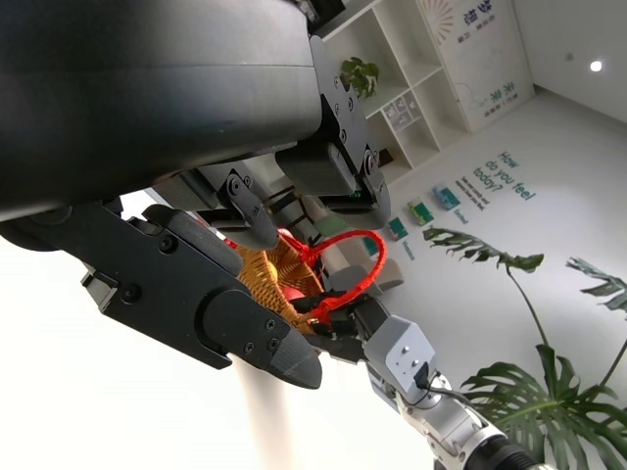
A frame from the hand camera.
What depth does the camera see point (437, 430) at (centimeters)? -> around 37.5 centimeters
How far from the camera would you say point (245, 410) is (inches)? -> around 17.2 inches
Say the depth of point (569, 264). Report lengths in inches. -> around 80.2 inches
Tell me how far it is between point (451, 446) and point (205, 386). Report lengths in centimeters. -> around 25.5 centimeters
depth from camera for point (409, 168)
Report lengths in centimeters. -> around 414.3 centimeters
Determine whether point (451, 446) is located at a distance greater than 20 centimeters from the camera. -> yes
